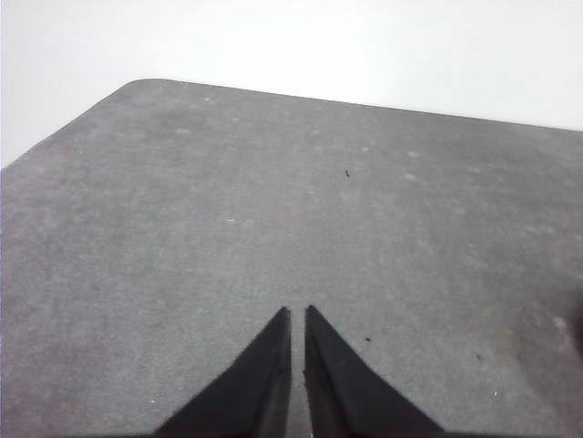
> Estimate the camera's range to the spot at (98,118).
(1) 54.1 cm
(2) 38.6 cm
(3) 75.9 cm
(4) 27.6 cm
1
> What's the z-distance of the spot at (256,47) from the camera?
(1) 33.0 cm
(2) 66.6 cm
2
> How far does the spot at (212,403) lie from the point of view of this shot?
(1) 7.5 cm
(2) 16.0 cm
1
